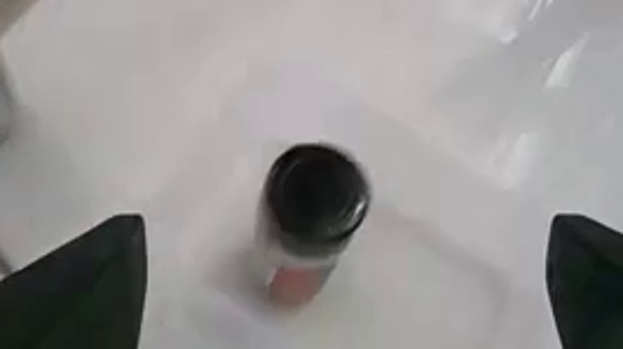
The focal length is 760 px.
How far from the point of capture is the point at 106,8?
0.462 m

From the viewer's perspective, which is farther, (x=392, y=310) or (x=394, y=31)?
(x=394, y=31)

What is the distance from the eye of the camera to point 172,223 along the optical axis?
1.357 ft

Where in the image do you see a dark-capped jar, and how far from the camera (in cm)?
[310, 214], 31.0 cm

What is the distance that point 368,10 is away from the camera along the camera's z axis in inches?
19.41

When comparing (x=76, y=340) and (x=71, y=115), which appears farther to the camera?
(x=71, y=115)

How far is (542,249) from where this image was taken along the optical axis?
1.449ft

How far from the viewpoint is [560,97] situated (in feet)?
1.600

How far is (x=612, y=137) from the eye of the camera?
0.481m

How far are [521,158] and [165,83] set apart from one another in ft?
0.720

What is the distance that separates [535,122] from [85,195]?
274mm

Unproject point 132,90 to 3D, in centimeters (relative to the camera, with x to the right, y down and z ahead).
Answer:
(-10.6, -5.0, 44.2)

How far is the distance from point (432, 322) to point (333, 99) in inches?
5.60

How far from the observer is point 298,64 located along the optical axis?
0.467 m

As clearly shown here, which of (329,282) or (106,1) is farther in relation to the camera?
(106,1)

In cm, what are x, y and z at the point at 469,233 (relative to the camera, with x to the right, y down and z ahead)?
(9.0, 3.3, 43.9)

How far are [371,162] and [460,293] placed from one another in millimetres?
89

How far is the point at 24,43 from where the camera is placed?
17.43 inches
